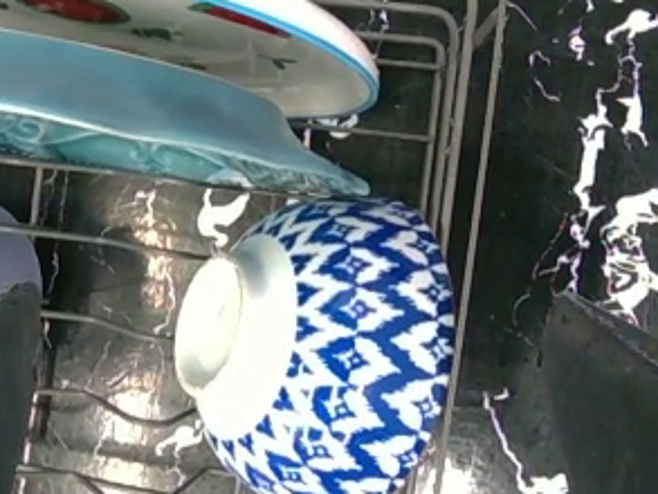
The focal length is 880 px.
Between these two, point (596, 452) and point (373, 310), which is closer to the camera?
point (596, 452)

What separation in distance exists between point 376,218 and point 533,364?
12.6 centimetres

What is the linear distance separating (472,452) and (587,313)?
266 millimetres

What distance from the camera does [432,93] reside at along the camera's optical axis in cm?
38.3

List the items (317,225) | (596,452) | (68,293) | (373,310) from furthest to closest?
(68,293) > (317,225) > (373,310) > (596,452)

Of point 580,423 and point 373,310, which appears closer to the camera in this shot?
point 580,423

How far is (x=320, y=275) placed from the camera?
0.28 metres

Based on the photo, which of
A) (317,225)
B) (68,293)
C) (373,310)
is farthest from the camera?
(68,293)

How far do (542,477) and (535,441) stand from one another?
0.050 ft

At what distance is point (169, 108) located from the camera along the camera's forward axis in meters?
0.23

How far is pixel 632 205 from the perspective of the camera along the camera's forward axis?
0.37m

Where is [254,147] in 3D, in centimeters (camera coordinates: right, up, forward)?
(-2.0, 2.7, 23.4)

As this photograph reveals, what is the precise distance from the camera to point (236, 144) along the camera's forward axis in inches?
9.05

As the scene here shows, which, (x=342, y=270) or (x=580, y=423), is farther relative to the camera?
(x=342, y=270)

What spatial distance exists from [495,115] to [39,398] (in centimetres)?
24.7

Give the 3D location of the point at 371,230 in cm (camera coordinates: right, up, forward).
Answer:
(1.4, 0.6, 28.8)

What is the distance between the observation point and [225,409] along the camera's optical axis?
28.5 cm

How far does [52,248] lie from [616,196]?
255mm

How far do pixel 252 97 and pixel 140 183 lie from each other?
16.7cm

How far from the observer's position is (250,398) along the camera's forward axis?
27.6 cm

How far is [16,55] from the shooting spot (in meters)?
0.22

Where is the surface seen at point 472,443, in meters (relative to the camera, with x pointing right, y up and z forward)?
(0.061, -0.084, 0.384)

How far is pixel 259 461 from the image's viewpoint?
0.28m
